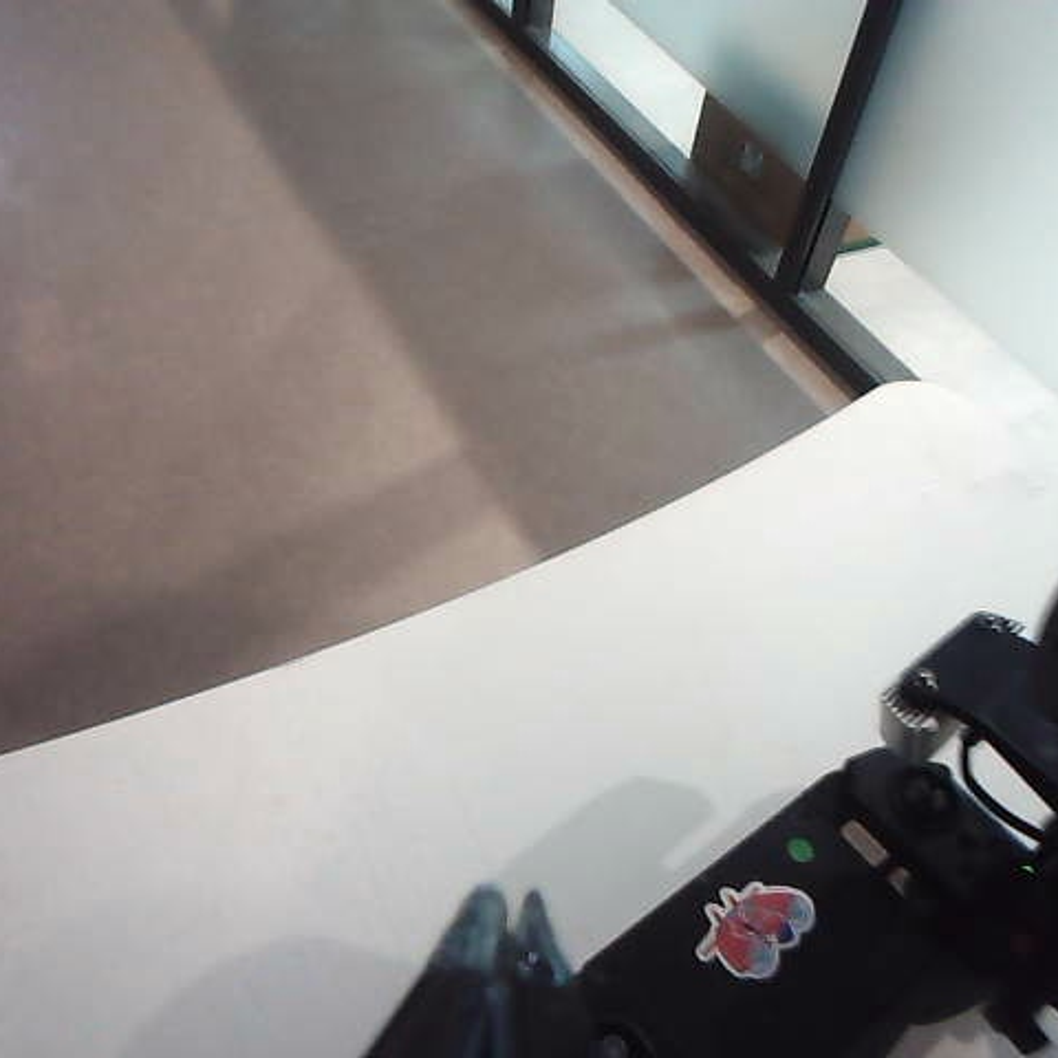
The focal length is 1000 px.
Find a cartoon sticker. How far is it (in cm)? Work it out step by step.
Pixel: (754, 924)
Edges: (708, 921), (798, 939)
Apparent size = sqrt((798 - 708)^2 + (939 - 921)^2) = 92 px
Actual size ≈ 3.5 cm
Depth = focal length * actual size / apparent size = 1000 * 3.5 / 92 = 38.0 cm
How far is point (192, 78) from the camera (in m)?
2.237
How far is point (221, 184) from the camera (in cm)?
199.7
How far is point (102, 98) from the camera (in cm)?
212.8
